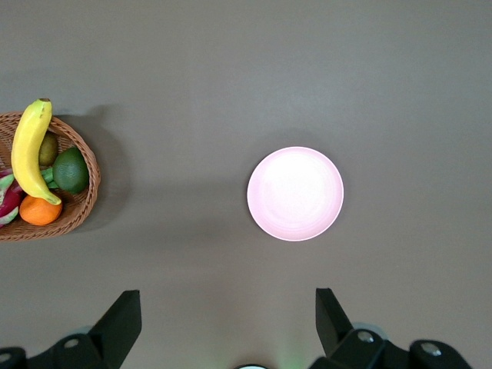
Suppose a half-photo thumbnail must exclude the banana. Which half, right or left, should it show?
right
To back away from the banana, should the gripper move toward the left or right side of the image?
right
